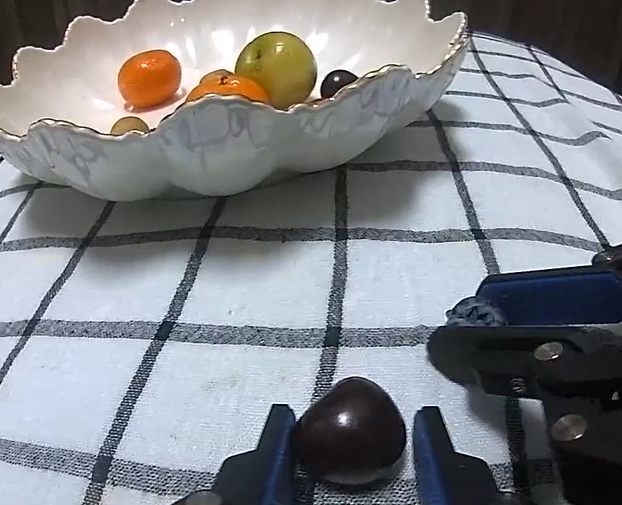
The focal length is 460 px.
What's nearer the camera in this picture, point (392, 60) or point (23, 109)?
1) point (392, 60) 2) point (23, 109)
2)
Is it the case that point (296, 33) lies farther from the camera than point (113, 383)?
1) No 2) Yes
2)
How far into the scene is point (178, 492), counting from the camera?
1) 5.4 cm 2) 11.0 cm
2)
Checking: how far is point (477, 290) from my camera right now?
1) 14.9 cm 2) 7.4 cm
1)
